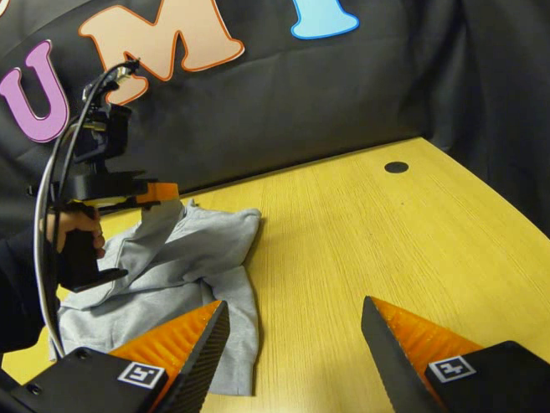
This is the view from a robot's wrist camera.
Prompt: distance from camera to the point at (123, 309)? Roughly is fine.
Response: The depth is 40 cm.

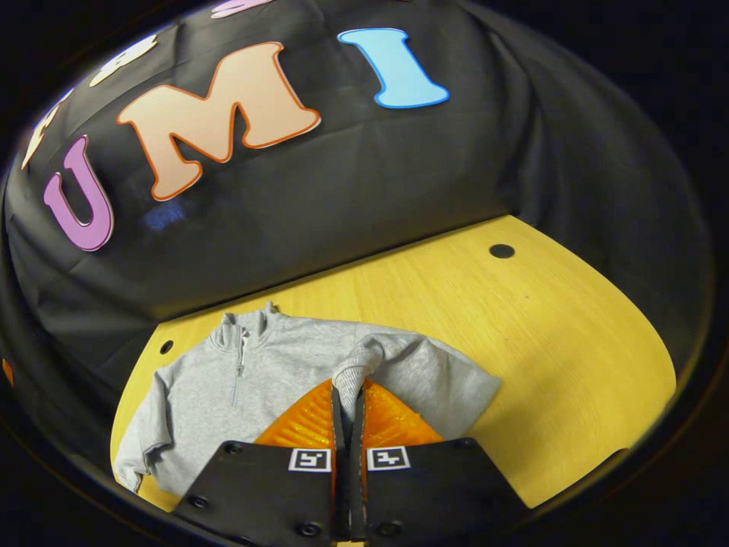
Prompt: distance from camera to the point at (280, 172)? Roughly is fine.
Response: The depth is 43 cm.

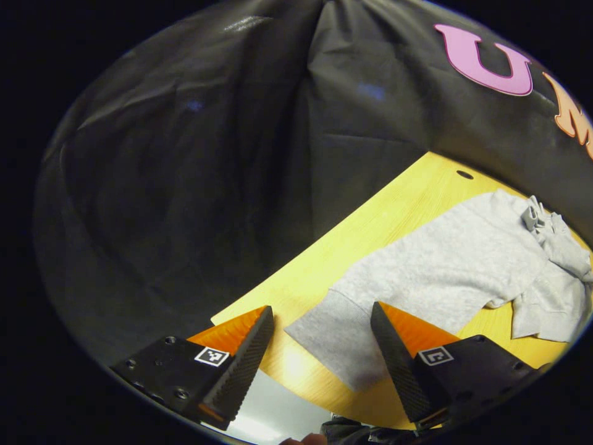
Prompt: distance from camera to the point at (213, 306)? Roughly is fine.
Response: The depth is 55 cm.

